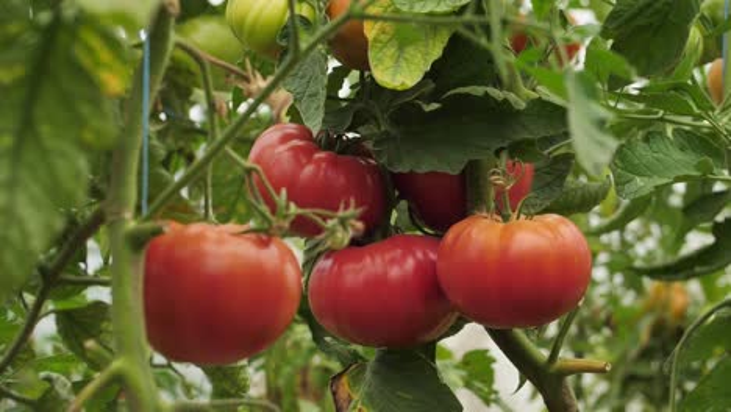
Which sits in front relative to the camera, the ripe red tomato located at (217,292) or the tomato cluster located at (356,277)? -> The ripe red tomato.
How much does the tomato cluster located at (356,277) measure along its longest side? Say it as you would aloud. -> Two hundred eighty-four millimetres.
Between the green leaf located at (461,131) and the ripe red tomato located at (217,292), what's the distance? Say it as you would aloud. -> Three hundred seven millimetres.
